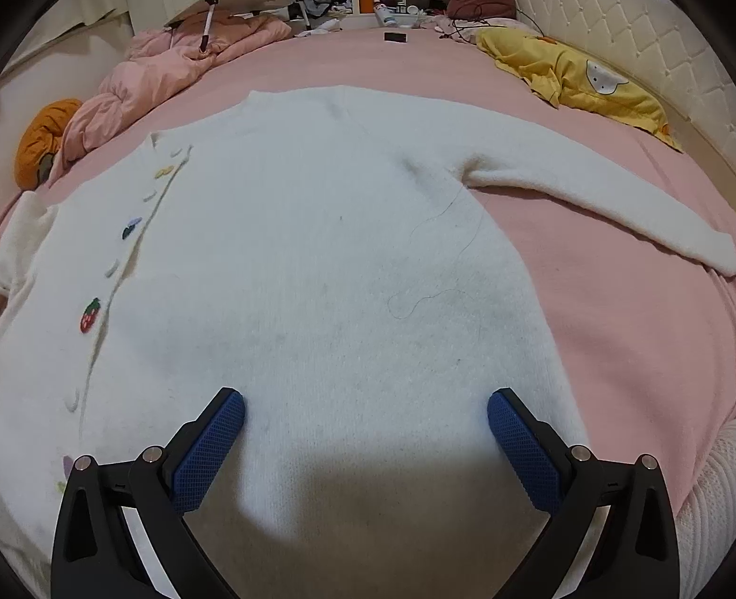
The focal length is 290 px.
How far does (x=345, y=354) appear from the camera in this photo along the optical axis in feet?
0.360

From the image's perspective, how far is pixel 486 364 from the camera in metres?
0.102

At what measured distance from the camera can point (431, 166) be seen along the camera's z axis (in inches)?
6.35

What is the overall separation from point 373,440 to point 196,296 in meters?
0.107

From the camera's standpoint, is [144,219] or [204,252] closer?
[204,252]

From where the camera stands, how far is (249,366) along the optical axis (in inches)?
4.27

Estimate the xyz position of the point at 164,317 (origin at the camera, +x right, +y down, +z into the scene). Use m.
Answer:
(-0.103, 0.008, 0.120)

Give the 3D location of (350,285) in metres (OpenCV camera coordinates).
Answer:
(-0.008, -0.006, 0.127)

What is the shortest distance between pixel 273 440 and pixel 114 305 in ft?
0.427

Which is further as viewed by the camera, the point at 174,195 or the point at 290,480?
the point at 174,195

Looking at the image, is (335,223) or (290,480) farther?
(335,223)

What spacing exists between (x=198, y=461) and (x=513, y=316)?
123 millimetres

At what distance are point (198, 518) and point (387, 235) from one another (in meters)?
0.154

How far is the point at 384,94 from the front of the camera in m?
0.259

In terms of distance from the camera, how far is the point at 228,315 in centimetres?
12.1

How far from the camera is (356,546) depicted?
0.072 meters

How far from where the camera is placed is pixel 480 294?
11.5 cm

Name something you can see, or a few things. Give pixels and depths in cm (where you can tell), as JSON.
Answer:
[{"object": "pink quilt", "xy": [177, 63]}, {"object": "white fluffy cardigan", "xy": [319, 257], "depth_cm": 13.8}, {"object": "orange cushion", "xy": [40, 139]}, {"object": "yellow garment", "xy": [583, 82]}]
